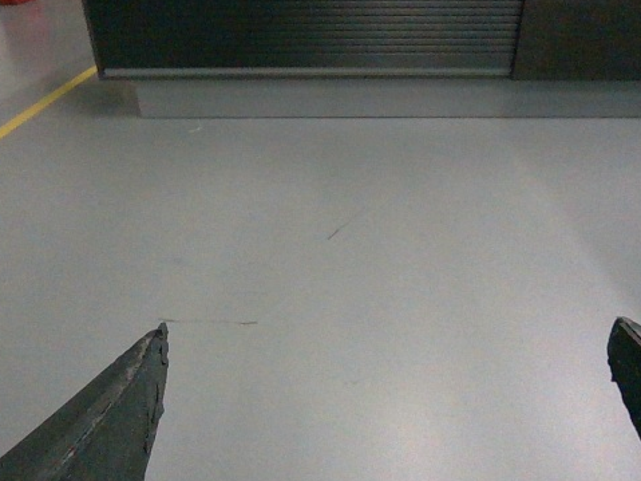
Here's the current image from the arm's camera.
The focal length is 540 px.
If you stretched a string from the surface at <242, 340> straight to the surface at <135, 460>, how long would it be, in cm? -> 88.1 centimeters
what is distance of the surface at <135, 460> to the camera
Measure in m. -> 0.089 meters
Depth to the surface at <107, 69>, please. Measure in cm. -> 176.7 centimeters
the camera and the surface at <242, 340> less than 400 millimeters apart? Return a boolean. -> false
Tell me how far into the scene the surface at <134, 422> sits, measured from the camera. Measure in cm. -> 8.7 centimeters
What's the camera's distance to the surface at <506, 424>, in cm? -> 79.9 centimeters
